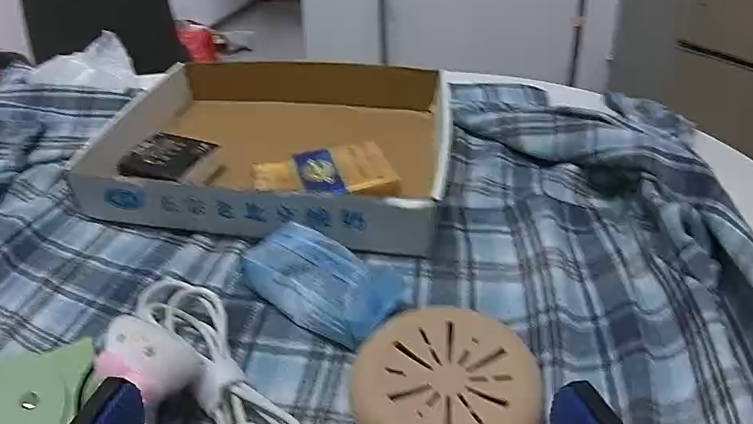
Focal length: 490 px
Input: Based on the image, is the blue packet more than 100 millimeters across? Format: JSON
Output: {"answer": false}
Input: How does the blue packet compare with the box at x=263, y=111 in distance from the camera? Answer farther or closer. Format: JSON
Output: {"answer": "closer"}
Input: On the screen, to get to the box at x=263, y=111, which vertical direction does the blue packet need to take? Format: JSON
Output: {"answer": "up"}
